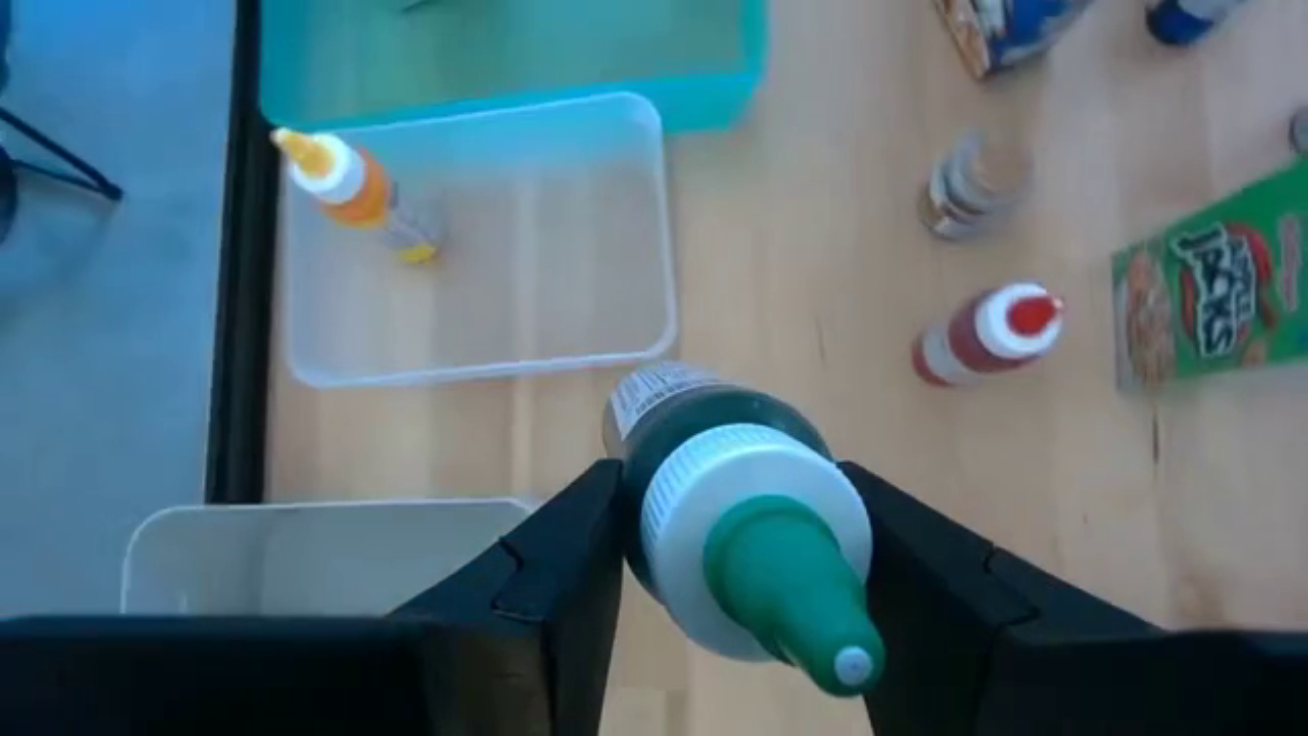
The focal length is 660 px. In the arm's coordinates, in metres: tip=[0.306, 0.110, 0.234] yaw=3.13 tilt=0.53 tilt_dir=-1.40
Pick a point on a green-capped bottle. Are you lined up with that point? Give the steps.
Green-capped bottle: at (746, 520)
Going straight down, the gripper lands at: (721, 489)
Gap right in the picture ~ 0.003 m
Gap up in the picture ~ -0.004 m
Picture right, in the arm's axes = (cos(yaw), sin(yaw)) = (cos(3.13), sin(3.13)) = (-1.000, 0.012)
Picture up, in the arm's axes = (-sin(yaw), cos(yaw)) = (-0.012, -1.000)
Move = gap right * picture right + gap up * picture up = 0.003 * (-1.000, 0.012) + (-0.004) * (-0.012, -1.000) = (-0.003, 0.004) m
Goal = tip + move = (0.306, 0.110) + (-0.003, 0.004) = (0.303, 0.114) m
Distance to move = sqrt((-0.003)**2 + 0.004**2) = 0.005 m
Lined up (within 0.02 m)? 0.005 < 0.02, so yes
